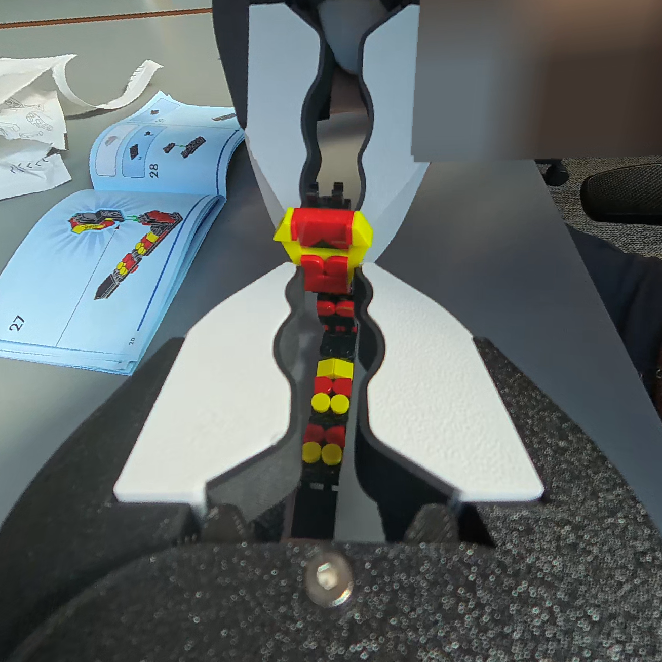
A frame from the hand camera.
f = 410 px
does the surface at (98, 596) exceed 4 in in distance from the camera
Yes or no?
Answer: no
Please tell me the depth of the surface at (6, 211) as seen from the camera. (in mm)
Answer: 284 mm
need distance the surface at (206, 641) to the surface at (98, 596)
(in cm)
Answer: 1.4 cm
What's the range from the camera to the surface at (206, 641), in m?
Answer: 0.047 m
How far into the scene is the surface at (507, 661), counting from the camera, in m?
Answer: 0.046 m
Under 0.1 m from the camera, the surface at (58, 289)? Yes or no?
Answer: no
